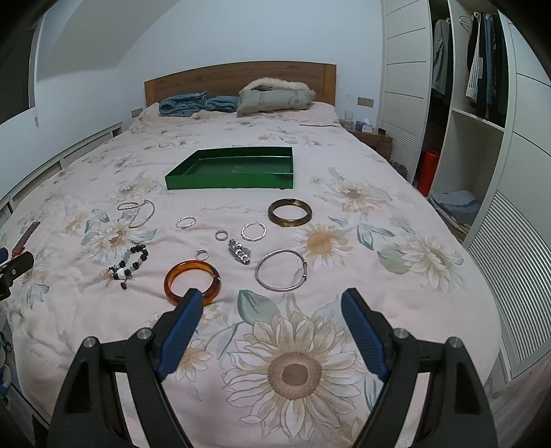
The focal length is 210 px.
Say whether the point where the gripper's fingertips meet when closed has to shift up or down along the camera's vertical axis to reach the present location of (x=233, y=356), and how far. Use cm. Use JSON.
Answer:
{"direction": "down", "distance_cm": 8.6}

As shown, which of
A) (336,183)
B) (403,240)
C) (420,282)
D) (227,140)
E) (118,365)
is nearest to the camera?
(118,365)

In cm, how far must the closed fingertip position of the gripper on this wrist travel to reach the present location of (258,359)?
10.0

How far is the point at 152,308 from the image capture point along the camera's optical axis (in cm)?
21.7

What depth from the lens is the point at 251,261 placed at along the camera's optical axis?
282 mm

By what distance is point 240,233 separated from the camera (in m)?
0.329

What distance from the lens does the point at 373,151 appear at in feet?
2.370

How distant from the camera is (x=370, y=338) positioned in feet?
0.236

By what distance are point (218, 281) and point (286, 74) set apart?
1872 millimetres

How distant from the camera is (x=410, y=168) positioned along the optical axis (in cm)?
128.6

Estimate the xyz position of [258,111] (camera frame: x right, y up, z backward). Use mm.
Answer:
(-99, 829, -1286)

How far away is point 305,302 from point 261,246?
10.9 centimetres

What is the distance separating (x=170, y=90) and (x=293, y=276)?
7.071 ft

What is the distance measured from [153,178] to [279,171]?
351mm

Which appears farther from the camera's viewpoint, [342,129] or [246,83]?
[246,83]

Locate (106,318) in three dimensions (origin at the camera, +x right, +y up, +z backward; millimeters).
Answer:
(-217, -113, -196)

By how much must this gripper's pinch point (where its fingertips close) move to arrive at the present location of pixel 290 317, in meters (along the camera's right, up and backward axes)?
(0.018, -0.055, -0.086)

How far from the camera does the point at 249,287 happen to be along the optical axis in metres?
0.247

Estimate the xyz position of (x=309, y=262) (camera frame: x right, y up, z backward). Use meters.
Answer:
(0.049, -0.040, -0.277)

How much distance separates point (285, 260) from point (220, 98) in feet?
5.322

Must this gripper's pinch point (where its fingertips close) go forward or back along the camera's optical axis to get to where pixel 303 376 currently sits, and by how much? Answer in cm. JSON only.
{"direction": "forward", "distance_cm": 3.3}

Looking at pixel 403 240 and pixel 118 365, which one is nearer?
pixel 118 365

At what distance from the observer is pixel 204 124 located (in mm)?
1163

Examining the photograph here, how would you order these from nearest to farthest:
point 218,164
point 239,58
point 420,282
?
point 420,282, point 218,164, point 239,58

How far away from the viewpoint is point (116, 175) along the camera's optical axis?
57.2 cm

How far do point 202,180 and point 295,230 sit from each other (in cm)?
24.5

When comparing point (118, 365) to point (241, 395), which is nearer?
point (118, 365)
